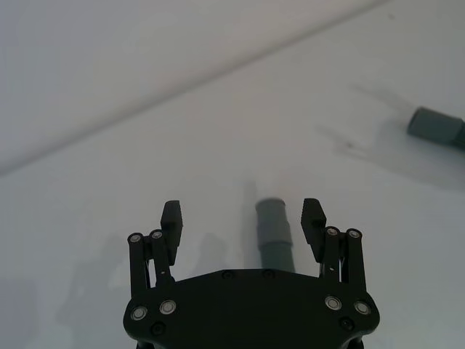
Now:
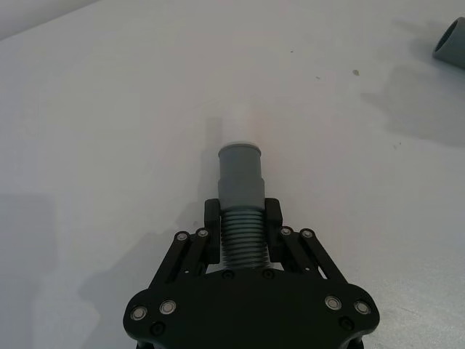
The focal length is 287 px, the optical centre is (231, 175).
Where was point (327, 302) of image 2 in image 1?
on the gripper
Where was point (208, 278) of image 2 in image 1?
on the gripper
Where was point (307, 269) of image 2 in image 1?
on the gripper
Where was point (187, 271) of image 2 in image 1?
on the gripper
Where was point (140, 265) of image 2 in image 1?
hidden
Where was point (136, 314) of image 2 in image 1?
on the gripper
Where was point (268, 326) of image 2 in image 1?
on the gripper
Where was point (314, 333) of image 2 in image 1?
on the gripper
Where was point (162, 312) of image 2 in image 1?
on the gripper
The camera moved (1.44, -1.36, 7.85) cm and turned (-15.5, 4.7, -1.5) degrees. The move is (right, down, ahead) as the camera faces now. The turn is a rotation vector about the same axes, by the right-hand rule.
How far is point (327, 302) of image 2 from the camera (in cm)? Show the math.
Match in image 1: it moves with the camera, so can't triangulate
Depth ≈ 9.5 cm
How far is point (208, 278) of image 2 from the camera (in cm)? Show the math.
Match in image 1: it moves with the camera, so can't triangulate
Depth ≈ 10.5 cm
